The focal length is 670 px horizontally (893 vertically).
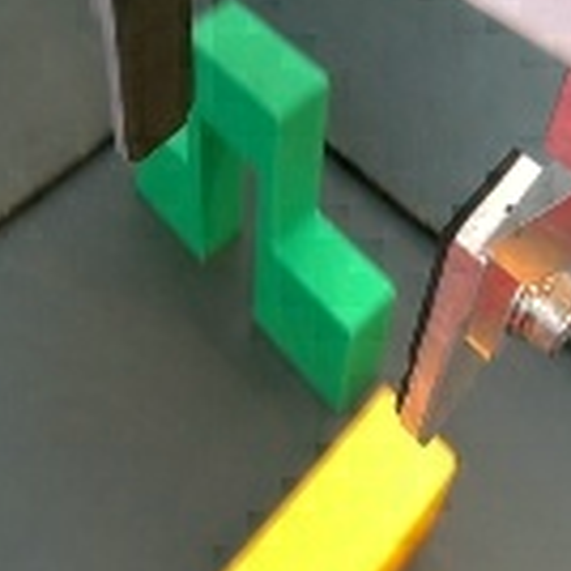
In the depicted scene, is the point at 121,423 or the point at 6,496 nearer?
the point at 6,496

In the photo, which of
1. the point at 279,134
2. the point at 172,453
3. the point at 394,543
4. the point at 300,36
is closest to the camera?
the point at 394,543

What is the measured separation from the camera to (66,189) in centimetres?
38.7

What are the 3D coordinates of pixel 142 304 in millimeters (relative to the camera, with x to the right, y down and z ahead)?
(-75, 8, 346)

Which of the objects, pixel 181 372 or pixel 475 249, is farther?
pixel 181 372

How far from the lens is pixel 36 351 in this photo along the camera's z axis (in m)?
0.325

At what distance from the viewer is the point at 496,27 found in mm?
357

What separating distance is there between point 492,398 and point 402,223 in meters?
0.096

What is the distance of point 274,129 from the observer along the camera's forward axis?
275mm

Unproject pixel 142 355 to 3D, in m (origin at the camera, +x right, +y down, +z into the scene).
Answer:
(-0.071, 0.026, 0.328)

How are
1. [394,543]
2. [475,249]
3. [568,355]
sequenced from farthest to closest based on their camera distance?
1. [568,355]
2. [394,543]
3. [475,249]

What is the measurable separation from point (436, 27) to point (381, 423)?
18.1cm

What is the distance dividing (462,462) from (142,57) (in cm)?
21.4

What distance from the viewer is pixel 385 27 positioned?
0.394m

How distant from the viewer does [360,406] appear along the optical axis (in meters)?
0.323

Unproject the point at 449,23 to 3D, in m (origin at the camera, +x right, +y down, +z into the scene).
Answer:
(0.086, -0.102, 0.370)

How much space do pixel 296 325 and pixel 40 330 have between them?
0.130m

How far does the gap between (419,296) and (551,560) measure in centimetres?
12.1

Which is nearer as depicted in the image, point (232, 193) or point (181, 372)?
point (181, 372)

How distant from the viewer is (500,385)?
33.7cm

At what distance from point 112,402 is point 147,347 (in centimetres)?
3.0

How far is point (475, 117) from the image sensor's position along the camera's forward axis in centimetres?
37.1

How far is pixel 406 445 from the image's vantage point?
0.884 ft
